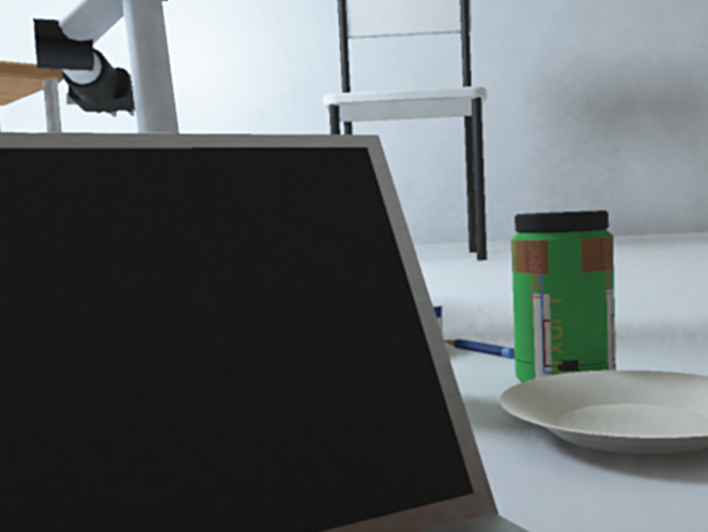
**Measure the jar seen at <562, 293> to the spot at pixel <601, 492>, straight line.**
21.9 cm

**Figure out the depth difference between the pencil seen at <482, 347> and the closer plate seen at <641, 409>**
24.4 cm

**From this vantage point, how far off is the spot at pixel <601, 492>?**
37.6 cm

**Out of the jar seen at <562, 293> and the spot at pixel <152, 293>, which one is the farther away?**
the jar seen at <562, 293>

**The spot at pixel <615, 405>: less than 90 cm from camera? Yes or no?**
yes

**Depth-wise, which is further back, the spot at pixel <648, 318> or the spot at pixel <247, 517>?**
the spot at pixel <648, 318>

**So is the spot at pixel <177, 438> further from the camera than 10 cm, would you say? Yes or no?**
yes

